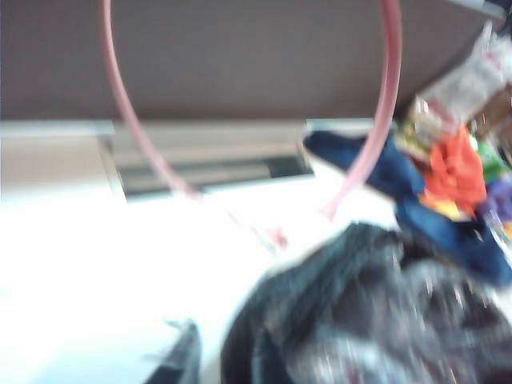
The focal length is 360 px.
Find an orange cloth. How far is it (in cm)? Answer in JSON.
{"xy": [454, 179], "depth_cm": 81.1}
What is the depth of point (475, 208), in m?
0.864
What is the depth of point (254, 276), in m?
0.528
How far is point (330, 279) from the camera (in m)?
0.222
